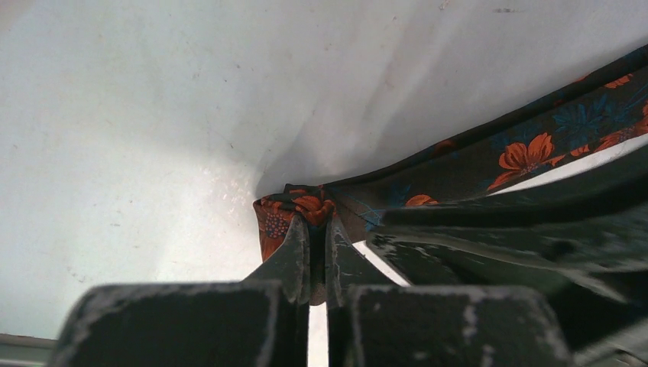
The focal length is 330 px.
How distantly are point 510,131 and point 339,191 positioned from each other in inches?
4.00

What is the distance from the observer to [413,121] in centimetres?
17.3

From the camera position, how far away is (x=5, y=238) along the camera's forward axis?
150 mm

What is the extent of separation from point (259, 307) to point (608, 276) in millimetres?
98

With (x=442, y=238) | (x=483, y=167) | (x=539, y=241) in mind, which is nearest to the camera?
(x=539, y=241)

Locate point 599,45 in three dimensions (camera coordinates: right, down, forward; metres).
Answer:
(0.151, -0.076, 0.179)

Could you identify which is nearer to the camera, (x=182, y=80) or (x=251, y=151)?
(x=182, y=80)

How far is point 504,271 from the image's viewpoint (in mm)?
111

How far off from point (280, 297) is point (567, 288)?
9.8cm

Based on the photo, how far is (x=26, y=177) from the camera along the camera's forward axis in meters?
0.14

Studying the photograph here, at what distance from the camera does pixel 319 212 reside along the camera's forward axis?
0.14 meters

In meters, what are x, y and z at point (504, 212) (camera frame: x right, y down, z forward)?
(0.065, 0.011, 0.119)

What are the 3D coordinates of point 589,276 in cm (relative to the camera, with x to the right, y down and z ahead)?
(7.3, 2.5, 9.0)

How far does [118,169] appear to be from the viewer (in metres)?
0.15

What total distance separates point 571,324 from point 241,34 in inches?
6.16

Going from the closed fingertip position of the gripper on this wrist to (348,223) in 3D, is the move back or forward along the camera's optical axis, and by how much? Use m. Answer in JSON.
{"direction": "forward", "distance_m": 0.025}

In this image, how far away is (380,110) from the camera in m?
0.17

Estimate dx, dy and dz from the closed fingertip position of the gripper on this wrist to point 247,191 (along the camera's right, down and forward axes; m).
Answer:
(-0.038, -0.014, 0.019)

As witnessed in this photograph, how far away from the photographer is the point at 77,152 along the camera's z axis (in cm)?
14.1

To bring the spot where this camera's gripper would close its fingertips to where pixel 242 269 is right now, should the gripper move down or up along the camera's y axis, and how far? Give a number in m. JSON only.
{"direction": "down", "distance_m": 0.031}

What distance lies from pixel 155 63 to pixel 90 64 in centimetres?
2.4

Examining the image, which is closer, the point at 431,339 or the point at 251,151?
the point at 431,339

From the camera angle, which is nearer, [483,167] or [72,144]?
[72,144]

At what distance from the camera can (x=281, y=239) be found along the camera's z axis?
15.2 cm

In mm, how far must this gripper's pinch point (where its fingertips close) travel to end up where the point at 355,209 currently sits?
32

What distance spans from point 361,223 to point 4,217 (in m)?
0.17

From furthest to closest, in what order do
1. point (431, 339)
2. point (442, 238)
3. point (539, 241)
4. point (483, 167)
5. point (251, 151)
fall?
1. point (483, 167)
2. point (251, 151)
3. point (442, 238)
4. point (539, 241)
5. point (431, 339)
